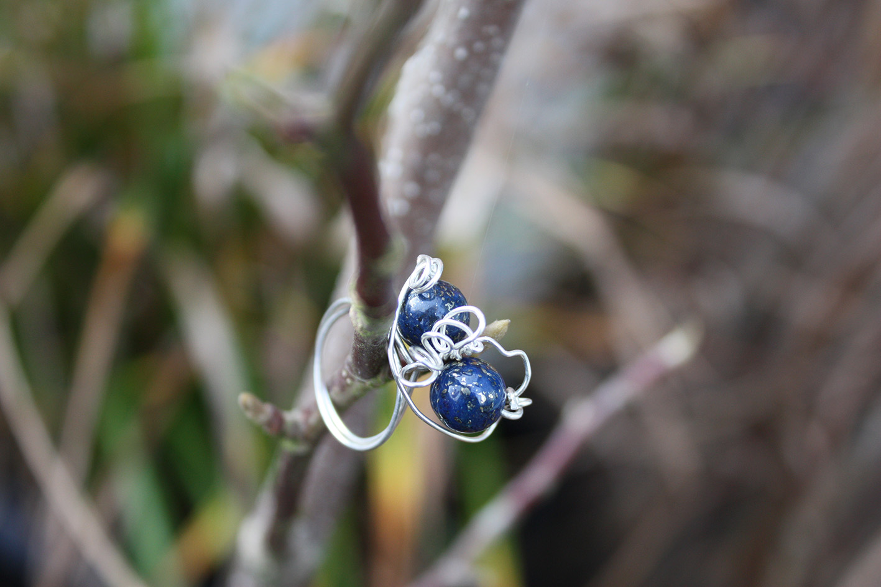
**Question:** How far off is the coiled silver wire from whoever took this picture?
**Answer:** 11.4 centimeters

**Question:** Check: the ring band nearer than 20 centimeters to camera? Yes or no?
**Answer:** yes

**Question:** Checking: how far is the jewelry on branch from my camera right now?
**Answer:** 11.4 centimeters

